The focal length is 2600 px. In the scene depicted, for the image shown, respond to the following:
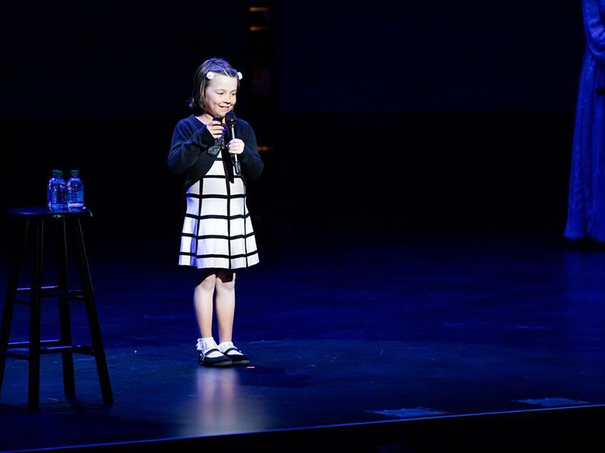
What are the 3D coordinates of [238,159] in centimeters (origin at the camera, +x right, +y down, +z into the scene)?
(-21, -22, 861)

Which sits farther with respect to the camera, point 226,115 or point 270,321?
point 270,321

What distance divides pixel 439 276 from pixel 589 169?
2955 mm

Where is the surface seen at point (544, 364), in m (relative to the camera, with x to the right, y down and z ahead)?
(0.80, 0.46, 8.64)

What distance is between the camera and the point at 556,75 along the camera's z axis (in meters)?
21.2

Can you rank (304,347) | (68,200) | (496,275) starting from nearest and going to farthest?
(68,200) → (304,347) → (496,275)

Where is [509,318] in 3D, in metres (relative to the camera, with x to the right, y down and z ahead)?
(0.85, 0.38, 10.74)

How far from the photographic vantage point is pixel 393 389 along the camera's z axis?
785 centimetres

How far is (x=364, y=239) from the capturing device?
17.6 metres

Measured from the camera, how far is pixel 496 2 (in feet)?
69.1

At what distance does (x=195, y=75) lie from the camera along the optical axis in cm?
878

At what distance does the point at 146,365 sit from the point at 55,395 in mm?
1028

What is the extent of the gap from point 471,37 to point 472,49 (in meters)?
0.09

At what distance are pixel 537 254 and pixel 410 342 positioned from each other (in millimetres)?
5843

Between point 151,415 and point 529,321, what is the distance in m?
3.67

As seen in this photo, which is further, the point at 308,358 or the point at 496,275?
the point at 496,275

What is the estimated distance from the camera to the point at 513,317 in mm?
10815

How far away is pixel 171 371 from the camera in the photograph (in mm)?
8530

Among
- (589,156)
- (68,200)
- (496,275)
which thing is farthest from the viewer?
(589,156)

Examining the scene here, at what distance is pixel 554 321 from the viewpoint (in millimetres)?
10534

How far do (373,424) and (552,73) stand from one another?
1476 cm

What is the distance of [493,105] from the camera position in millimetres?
21395

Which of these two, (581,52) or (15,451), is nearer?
(15,451)
